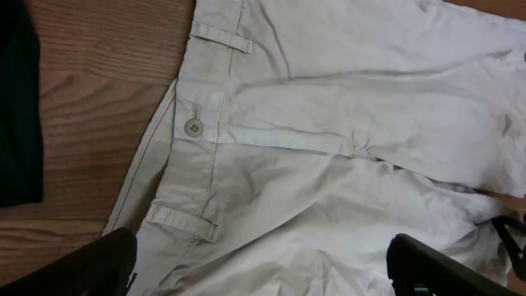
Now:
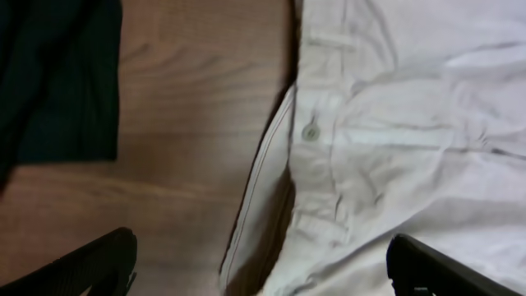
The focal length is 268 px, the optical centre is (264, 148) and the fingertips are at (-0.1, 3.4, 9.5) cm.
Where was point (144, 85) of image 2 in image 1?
[69, 119]
